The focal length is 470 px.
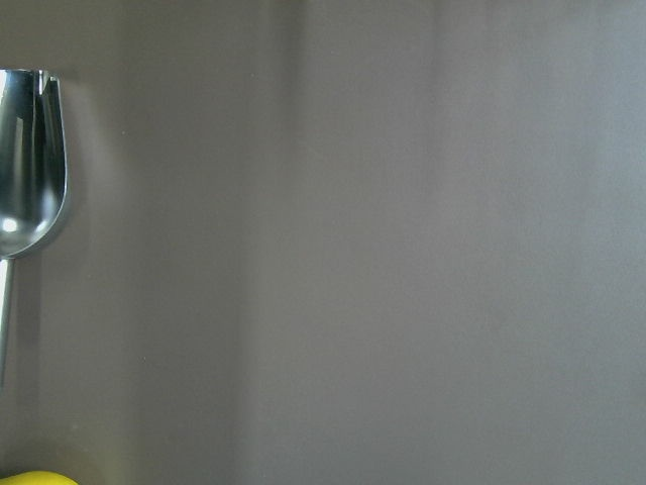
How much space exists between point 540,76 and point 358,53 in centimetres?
14.1

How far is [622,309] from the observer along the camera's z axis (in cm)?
36.8

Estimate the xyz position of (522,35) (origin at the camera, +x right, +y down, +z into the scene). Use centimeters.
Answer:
(15.1, -15.7, 35.6)

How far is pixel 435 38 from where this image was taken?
357mm

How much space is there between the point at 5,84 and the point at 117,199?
120mm

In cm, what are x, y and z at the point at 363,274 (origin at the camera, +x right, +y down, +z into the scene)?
(3.1, 2.6, 36.9)

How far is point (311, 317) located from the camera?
1.219 feet

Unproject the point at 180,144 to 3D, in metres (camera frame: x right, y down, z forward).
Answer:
(-0.112, -0.075, 0.363)

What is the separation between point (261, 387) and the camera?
0.376 metres

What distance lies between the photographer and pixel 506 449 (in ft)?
1.239

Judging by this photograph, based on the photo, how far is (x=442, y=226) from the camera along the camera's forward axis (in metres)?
0.366

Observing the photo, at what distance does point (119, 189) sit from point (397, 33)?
24.7cm

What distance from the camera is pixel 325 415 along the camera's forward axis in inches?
14.84

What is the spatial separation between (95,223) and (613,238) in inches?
16.01

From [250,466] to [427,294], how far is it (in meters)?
0.200

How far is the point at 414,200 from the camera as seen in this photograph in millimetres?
365

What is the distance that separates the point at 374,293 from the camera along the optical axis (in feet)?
1.213

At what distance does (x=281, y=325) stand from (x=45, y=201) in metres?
0.208
